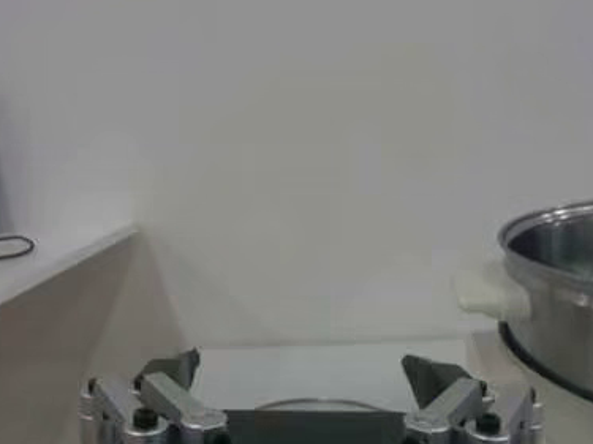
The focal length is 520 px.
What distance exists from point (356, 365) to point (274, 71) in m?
0.41

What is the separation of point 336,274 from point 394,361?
145mm

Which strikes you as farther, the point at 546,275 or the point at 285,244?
the point at 285,244

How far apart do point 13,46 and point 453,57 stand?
63.0cm

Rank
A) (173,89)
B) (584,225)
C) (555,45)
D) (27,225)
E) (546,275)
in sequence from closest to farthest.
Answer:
(546,275) → (584,225) → (555,45) → (173,89) → (27,225)

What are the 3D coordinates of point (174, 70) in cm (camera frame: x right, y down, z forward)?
(-17.1, -21.2, 72.8)

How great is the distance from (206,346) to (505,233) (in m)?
0.52

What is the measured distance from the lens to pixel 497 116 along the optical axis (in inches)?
26.09

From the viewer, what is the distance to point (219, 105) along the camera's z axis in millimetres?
727

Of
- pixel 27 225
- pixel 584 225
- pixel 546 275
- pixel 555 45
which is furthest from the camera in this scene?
pixel 27 225

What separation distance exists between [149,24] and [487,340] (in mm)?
596

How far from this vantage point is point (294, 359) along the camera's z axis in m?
0.72

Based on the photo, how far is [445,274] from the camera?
0.72 meters

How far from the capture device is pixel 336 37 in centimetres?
68.0

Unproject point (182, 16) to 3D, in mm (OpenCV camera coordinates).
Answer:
(-156, -280, 711)

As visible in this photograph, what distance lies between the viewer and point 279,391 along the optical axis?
0.65m

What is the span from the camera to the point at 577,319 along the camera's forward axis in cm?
30.9

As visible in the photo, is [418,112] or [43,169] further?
[43,169]

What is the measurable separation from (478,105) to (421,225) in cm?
16.9

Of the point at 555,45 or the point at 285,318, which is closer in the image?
the point at 555,45

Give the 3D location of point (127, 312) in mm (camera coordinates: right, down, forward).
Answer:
(-269, 143, 816)

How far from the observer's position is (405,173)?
69.8 centimetres

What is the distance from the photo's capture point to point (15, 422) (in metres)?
0.90
